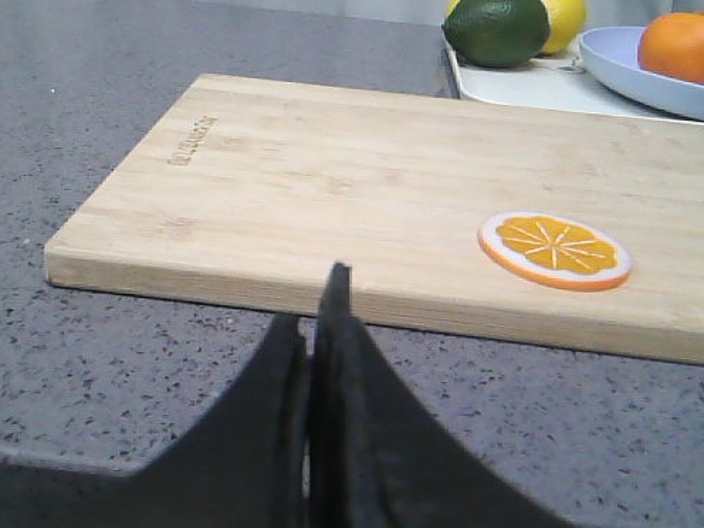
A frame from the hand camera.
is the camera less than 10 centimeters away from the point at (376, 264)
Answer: nope
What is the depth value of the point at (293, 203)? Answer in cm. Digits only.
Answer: 30.3
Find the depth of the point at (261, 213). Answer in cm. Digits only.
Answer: 29.1
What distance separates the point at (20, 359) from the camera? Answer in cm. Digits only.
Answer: 22.3
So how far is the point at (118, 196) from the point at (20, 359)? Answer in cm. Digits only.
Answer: 9.0
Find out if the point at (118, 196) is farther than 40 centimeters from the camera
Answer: nope
